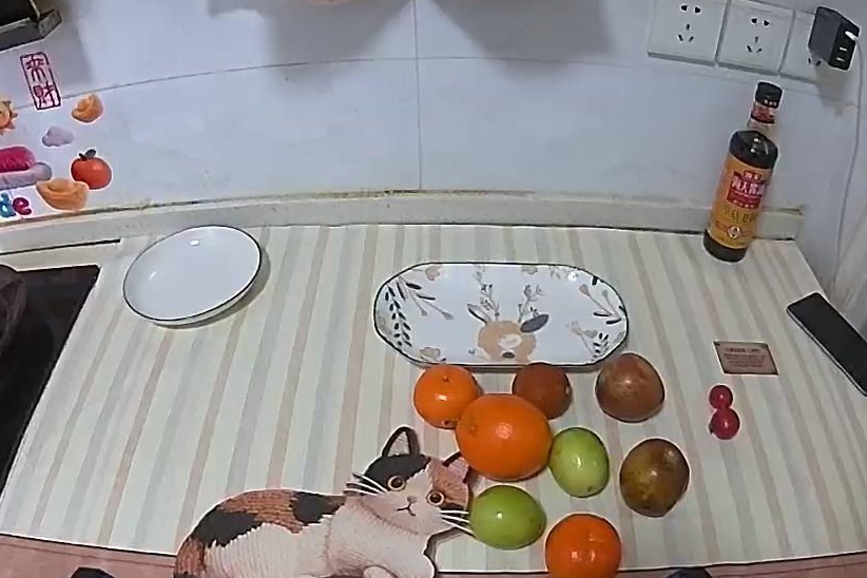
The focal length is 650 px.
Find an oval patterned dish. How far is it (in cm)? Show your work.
Pixel: (474, 315)
Opposite edges: (373, 315), (627, 315)
Apparent size = 627 - 373 = 254 px
True size ≈ 27.7 cm
Distance from the camera = focal length · true size / apparent size = 650 · 27.7 / 254 = 70.9 cm
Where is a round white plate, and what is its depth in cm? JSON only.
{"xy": [192, 272], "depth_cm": 77.7}
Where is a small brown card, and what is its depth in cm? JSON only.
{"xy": [743, 358], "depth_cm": 65.3}
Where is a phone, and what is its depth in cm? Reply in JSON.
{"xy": [860, 363], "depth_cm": 62.8}
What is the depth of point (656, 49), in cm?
61.1
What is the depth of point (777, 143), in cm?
68.3
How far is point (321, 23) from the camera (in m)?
0.621
